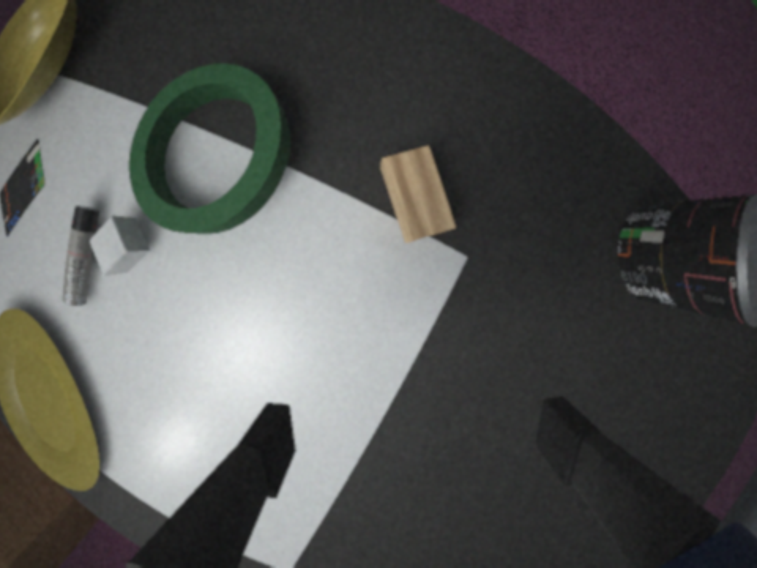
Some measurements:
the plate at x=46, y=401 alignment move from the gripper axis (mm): left 332, down 75
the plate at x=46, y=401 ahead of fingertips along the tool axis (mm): 85
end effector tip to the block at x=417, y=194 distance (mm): 120
